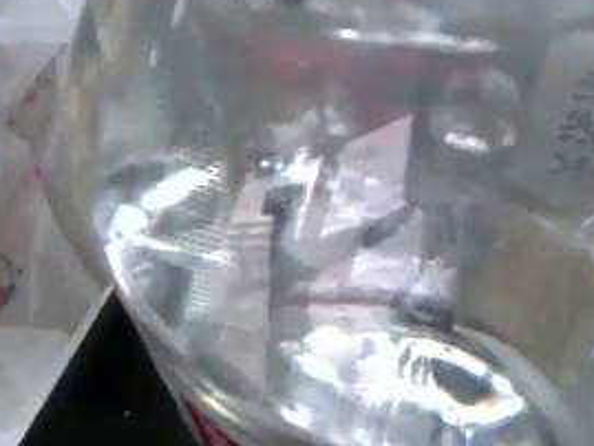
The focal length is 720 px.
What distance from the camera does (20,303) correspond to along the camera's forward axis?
42.1cm

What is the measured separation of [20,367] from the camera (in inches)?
14.08

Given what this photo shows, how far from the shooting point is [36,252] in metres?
0.440

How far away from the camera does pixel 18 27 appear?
0.445 meters

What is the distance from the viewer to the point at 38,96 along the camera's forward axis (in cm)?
47.9

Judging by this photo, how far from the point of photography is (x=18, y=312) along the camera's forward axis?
0.417 meters
